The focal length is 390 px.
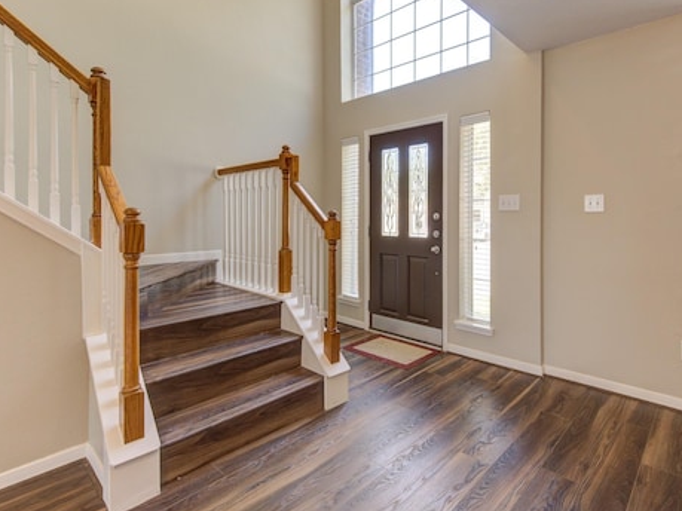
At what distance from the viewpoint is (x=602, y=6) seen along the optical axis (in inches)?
79.8

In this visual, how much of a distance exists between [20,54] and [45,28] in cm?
27

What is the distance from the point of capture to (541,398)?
97.9 inches

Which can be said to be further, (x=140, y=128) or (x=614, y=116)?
(x=140, y=128)

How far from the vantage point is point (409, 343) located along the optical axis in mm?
3614

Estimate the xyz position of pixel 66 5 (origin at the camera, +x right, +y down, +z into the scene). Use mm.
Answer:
(-1875, -1744, 2875)

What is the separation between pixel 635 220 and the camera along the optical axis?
2328 millimetres

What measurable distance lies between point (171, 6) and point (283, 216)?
209 centimetres

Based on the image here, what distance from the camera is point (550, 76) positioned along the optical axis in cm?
265

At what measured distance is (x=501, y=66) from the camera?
113 inches

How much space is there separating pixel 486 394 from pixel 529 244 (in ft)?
3.73

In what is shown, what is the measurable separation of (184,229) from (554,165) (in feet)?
9.93

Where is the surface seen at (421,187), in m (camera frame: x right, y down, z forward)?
(0.76, -0.63, 3.53)

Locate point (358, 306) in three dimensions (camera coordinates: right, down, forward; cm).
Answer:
(22, 53, 418)

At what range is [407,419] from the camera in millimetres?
2324

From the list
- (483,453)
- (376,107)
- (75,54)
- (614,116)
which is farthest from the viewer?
(376,107)

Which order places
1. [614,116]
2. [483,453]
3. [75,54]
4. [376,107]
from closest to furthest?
[483,453] < [614,116] < [75,54] < [376,107]

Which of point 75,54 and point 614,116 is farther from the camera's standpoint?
point 75,54

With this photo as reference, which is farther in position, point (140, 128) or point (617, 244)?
point (140, 128)

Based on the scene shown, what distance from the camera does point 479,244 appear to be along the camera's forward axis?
10.4 ft

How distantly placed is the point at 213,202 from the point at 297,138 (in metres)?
1.17

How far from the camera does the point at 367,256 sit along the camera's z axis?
4.05m

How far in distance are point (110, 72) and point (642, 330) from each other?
4.17 metres
